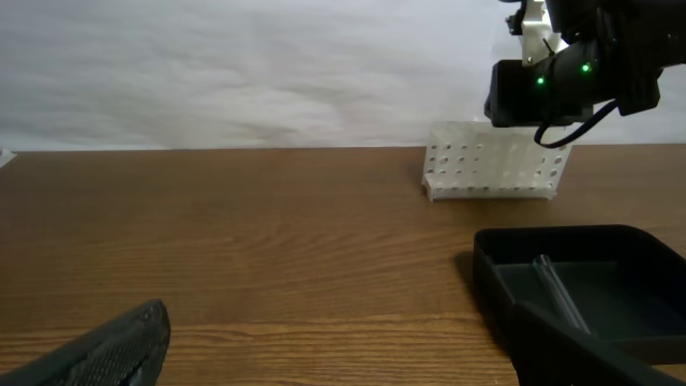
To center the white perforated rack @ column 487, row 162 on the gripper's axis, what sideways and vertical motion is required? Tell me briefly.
You'd move 0.189 m right and 0.091 m down.
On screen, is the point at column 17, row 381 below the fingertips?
Yes.
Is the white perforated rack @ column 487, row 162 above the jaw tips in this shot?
Yes.
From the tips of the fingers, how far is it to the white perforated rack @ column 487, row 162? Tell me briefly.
It measures 0.419 m.
